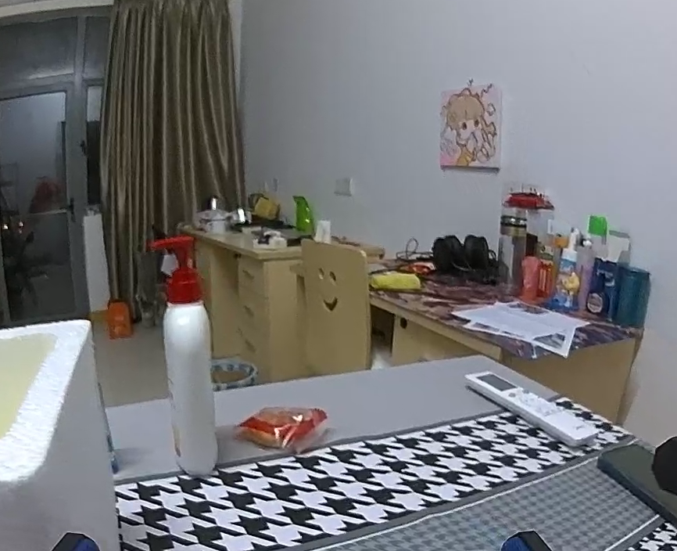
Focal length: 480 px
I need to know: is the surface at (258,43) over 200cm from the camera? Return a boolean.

True

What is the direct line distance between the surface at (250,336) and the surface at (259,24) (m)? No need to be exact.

Looks like 2.58m.

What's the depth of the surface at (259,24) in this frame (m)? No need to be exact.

3.37m, roughly.

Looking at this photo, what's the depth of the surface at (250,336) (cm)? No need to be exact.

Somewhere near 213cm.

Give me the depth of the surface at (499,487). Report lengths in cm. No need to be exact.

Looks like 38cm.

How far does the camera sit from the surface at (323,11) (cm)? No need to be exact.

I'd estimate 250cm.

